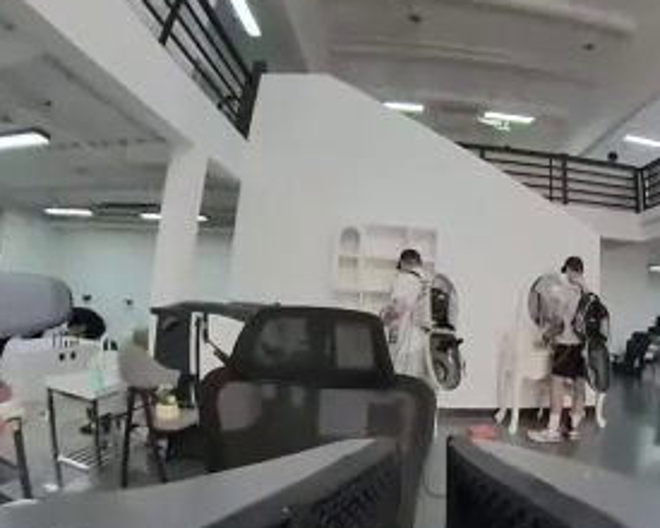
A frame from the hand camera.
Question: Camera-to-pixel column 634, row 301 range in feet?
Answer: Approximately 13.3 feet

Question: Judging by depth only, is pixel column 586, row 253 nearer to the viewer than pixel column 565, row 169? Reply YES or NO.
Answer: YES

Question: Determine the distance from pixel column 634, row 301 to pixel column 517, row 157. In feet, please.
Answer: Approximately 9.3 feet

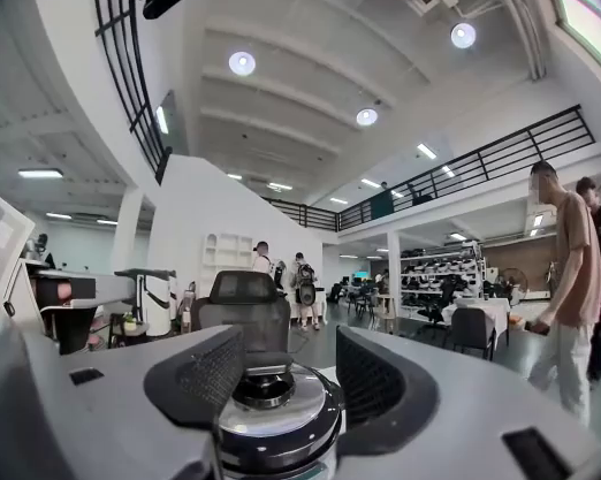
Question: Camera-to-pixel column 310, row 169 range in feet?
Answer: Approximately 22.7 feet

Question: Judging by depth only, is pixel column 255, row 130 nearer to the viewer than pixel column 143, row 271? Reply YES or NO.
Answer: NO

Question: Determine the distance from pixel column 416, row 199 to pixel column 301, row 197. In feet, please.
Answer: Approximately 15.4 feet

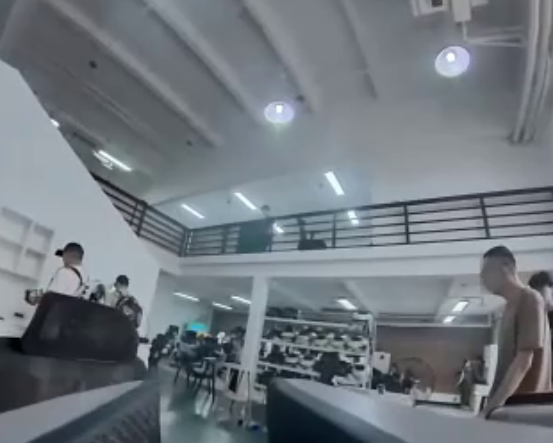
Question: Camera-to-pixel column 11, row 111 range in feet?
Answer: Approximately 7.0 feet

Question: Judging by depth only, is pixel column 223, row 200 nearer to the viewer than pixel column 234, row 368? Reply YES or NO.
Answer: NO

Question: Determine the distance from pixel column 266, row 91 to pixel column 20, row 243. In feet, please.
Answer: Approximately 17.0 feet

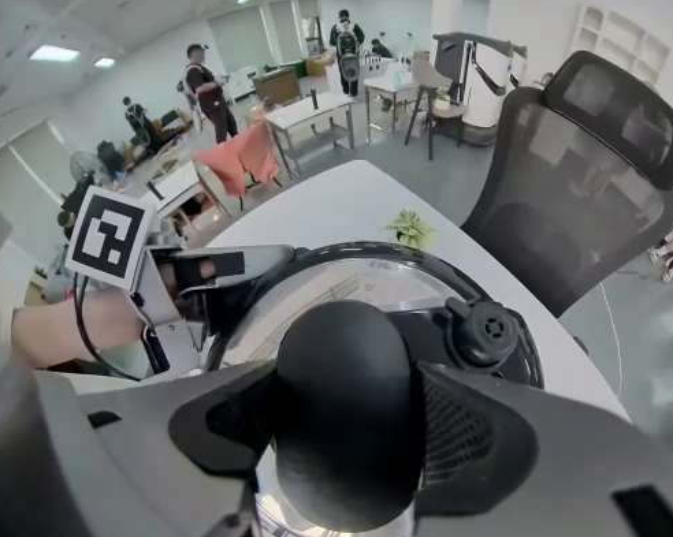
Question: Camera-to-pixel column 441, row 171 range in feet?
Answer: Approximately 5.2 feet

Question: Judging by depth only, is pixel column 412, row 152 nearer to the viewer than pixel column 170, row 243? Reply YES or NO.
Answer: NO

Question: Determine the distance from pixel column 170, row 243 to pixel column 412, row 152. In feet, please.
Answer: Approximately 7.0 feet

